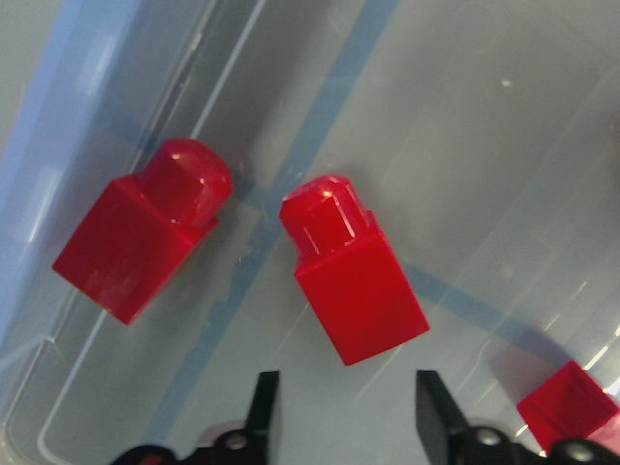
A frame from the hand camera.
(1) What's the range from the camera to the surface at (523, 140)?
Solution: The camera is 16.2 cm from the surface at (523, 140).
(2) In this picture, how far from the camera is the surface at (28, 301)?
Solution: Somewhere near 16.9 cm.
(3) How far back from the lens is the surface at (405, 77)?
Solution: Its depth is about 15.6 cm.
